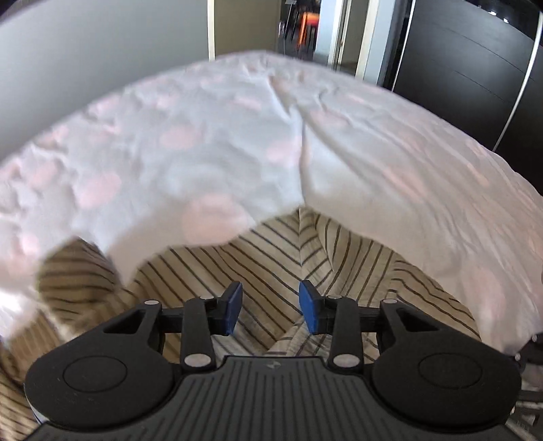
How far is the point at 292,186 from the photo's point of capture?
0.951ft

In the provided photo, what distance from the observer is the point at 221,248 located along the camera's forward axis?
0.225 m

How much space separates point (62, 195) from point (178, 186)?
0.200 metres

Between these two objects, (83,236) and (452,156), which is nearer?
(83,236)

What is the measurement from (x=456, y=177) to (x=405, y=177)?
12.9cm

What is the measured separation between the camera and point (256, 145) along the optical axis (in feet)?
1.134

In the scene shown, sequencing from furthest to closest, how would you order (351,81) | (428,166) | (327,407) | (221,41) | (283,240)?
(221,41) → (351,81) → (428,166) → (283,240) → (327,407)

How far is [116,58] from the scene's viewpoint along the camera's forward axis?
0.876m

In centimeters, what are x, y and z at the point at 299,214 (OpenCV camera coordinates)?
(2.5, -1.2, 24.0)

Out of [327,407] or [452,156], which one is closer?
[327,407]

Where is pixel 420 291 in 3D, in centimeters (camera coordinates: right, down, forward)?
(12.8, 5.6, 18.8)

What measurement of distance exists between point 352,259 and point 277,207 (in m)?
0.101

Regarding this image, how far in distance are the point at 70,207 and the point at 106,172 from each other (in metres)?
0.076

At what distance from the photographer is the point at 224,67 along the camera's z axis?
0.617 metres

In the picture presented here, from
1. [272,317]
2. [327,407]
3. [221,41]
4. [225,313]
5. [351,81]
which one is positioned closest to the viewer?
[327,407]

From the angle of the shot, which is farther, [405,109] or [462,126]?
[462,126]

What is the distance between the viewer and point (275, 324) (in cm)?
18.1

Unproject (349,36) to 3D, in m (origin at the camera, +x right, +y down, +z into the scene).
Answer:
(0.899, -2.222, 2.242)

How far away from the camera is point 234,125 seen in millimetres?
383

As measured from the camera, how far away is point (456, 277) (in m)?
0.226

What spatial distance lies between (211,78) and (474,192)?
0.637 metres

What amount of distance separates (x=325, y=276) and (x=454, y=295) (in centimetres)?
15.4

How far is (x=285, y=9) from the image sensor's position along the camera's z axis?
2872mm
